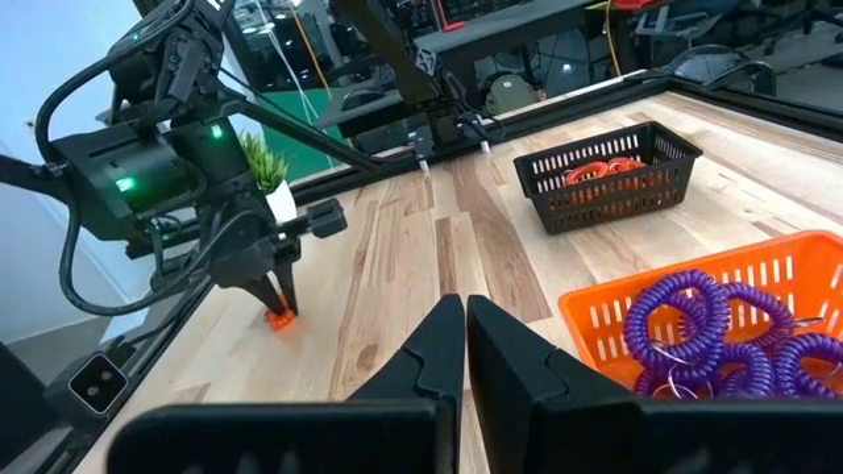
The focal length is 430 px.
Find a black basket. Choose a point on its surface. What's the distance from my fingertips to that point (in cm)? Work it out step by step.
Where the fingertips would meet: at (470, 310), depth ≈ 10.9 cm
Black basket: at (646, 190), depth ≈ 39.3 cm
Ahead = object depth - fingertip depth = 39.3 - 10.9 = 28.4 cm
Right of the fingertips ≈ 19.0 cm
Down from the fingertips ≈ -6.2 cm
Distance = sqrt(ahead^2 + right^2 + down^2) = sqrt(28.4^2 + 19.0^2 + (-6.2)^2) = 34.7 cm
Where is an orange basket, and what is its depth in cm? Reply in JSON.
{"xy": [788, 265], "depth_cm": 24.4}
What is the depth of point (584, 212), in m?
0.410
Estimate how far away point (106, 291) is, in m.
2.919
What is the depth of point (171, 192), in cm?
32.4
